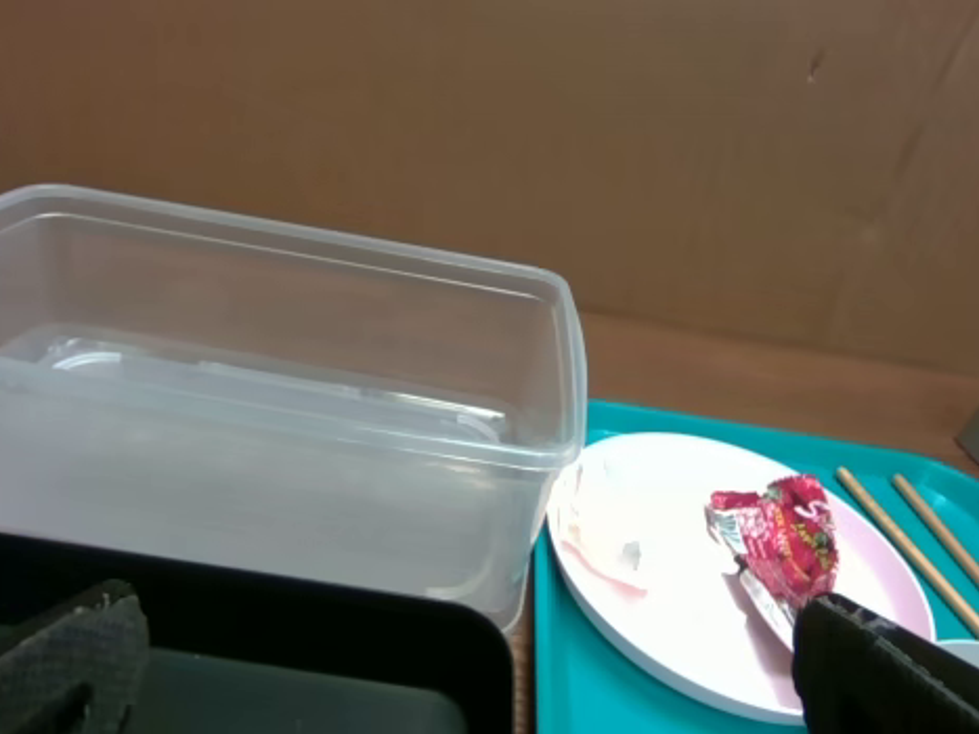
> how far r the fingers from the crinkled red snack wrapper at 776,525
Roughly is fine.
0.29 meters
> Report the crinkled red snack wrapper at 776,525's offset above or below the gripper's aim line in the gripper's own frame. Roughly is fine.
down by 0.14 meters
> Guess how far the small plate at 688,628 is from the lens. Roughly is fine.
0.31 meters
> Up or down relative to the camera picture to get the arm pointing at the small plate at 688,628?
down
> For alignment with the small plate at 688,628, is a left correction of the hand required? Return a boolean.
false
